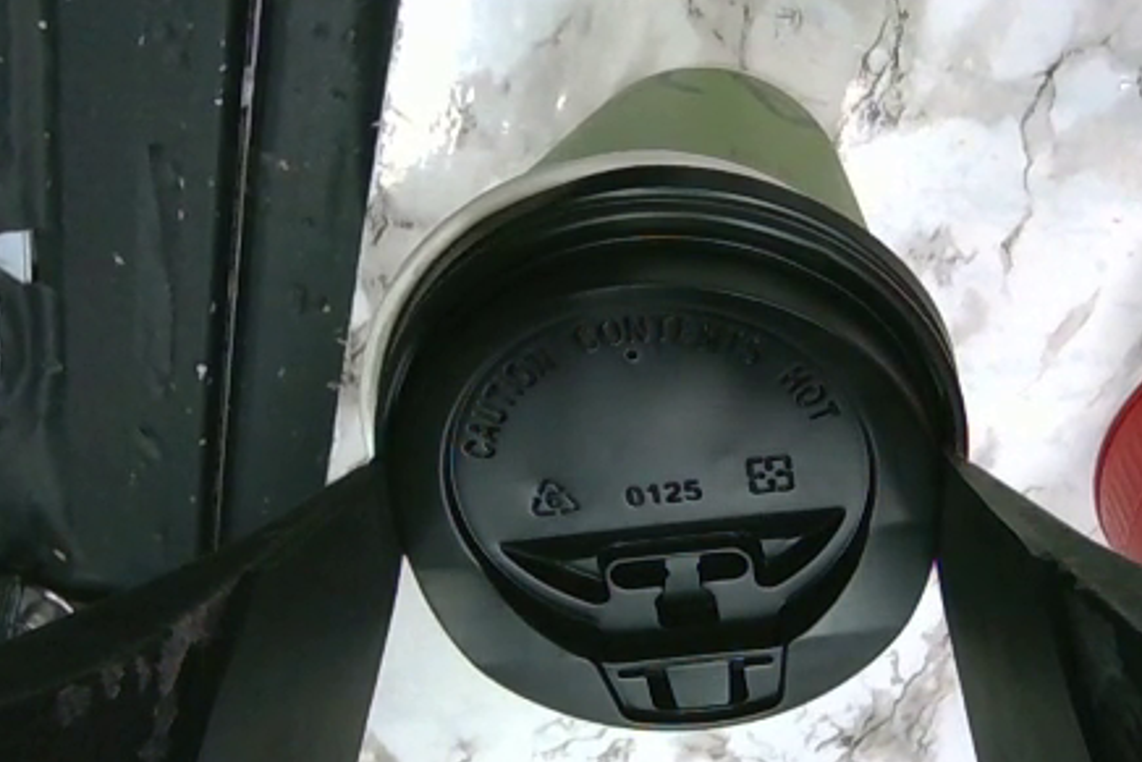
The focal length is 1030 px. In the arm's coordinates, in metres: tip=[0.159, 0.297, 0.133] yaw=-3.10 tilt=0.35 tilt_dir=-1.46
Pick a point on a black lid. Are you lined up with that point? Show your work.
Black lid: pixel (669, 407)
Where the gripper would land: (667, 484)
Error right in the image ~ 0.002 m
Error up in the image ~ 0.018 m
Image right, in the arm's axes = (cos(yaw), sin(yaw)) = (cos(-3.10), sin(-3.10)) = (-0.999, -0.042)
Image up, in the arm's axes = (-sin(yaw), cos(yaw)) = (0.042, -0.999)
Move = error right * image right + error up * image up = 0.002 * (-0.999, -0.042) + 0.018 * (0.042, -0.999) = (-0.001, -0.018) m
New position = tip + move = (0.159, 0.297) + (-0.001, -0.018) = (0.158, 0.279) m
Distance to move = sqrt((-0.001)**2 + (-0.018)**2) = 0.018 m
Lined up (within 0.02 m)? 0.018 < 0.02, so yes
